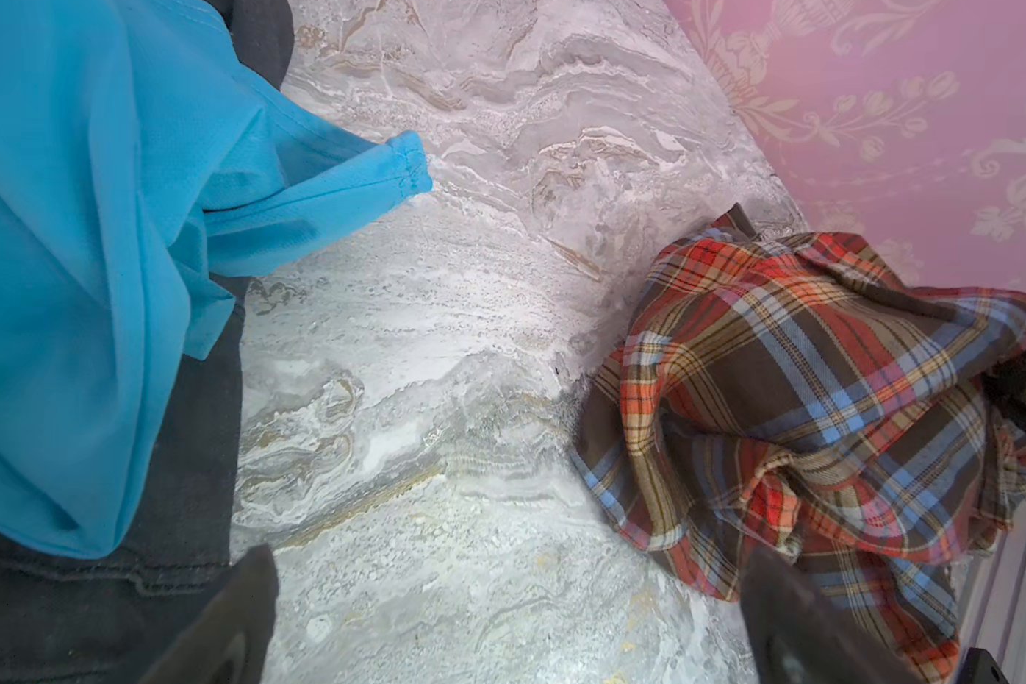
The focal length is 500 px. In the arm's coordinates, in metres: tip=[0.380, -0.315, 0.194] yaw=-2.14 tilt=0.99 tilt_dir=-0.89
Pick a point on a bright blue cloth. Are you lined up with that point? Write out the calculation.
Bright blue cloth: pixel (61, 121)
Going straight down, the gripper lands at: (342, 564)
Offset right in the picture ≈ -0.109 m
Offset up in the picture ≈ 0.101 m
Picture right, in the arm's axes = (cos(yaw), sin(yaw)) = (cos(-2.14), sin(-2.14)) = (-0.539, -0.842)
Picture up, in the arm's axes = (-sin(yaw), cos(yaw)) = (0.842, -0.539)
Move = offset right × picture right + offset up × picture up = -0.109 × (-0.539, -0.842) + 0.101 × (0.842, -0.539) = (0.144, 0.037) m
Goal = tip + move = (0.380, -0.315) + (0.144, 0.037) = (0.524, -0.278) m
Distance to move = √(0.144² + 0.037²) = 0.149 m
Lined up (within 0.02 m)? 0.149 ≥ 0.02, so no
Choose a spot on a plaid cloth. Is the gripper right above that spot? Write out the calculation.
Plaid cloth: pixel (791, 421)
Going straight down, the gripper lands at: (342, 564)
Offset right in the picture ≈ 0.193 m
Offset up in the picture ≈ 0.059 m
Picture right, in the arm's axes = (cos(yaw), sin(yaw)) = (cos(-2.14), sin(-2.14)) = (-0.539, -0.842)
Picture up, in the arm's axes = (-sin(yaw), cos(yaw)) = (0.842, -0.539)
Move = offset right × picture right + offset up × picture up = 0.193 × (-0.539, -0.842) + 0.059 × (0.842, -0.539) = (-0.054, -0.194) m
Goal = tip + move = (0.380, -0.315) + (-0.054, -0.194) = (0.326, -0.509) m
Distance to move = √((-0.054)² + (-0.194)²) = 0.201 m
Lined up (within 0.02 m)? 0.201 ≥ 0.02, so no
